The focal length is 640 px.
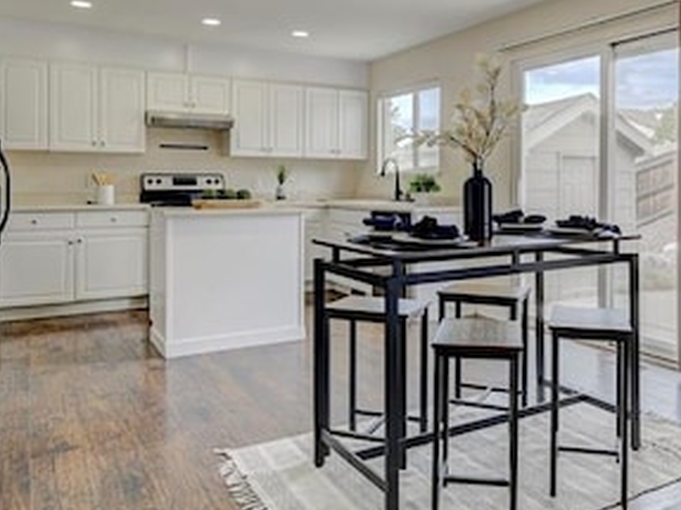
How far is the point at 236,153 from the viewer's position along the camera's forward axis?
6.98 metres

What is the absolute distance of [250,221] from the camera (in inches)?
185

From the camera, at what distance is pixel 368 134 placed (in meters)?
7.50

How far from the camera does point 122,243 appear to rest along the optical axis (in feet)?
20.4

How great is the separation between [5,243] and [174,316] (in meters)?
2.16

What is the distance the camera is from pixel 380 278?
2.18 m

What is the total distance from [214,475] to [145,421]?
2.62ft

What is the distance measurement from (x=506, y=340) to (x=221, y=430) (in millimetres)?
1612

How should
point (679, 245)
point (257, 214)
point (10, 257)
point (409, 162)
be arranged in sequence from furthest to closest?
1. point (409, 162)
2. point (10, 257)
3. point (257, 214)
4. point (679, 245)

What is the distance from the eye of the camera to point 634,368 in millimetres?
2573

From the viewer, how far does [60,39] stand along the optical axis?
6.16 meters

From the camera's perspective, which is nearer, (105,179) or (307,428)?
(307,428)

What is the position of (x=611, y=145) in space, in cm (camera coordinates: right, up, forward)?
(192, 77, 427)

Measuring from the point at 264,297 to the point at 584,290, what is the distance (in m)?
2.38

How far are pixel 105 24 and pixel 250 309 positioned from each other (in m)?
3.19

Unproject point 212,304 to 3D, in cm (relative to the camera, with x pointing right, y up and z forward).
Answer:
(-84, -32, 462)

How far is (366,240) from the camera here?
8.31 ft

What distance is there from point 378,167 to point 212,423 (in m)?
4.62

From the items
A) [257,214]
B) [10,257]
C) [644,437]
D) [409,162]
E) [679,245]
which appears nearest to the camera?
[644,437]

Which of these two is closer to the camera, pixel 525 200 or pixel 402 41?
pixel 525 200

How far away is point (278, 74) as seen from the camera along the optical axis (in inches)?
279

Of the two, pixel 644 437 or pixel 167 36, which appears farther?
pixel 167 36

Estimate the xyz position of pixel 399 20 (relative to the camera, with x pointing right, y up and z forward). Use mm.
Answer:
(542, 2059, 5461)
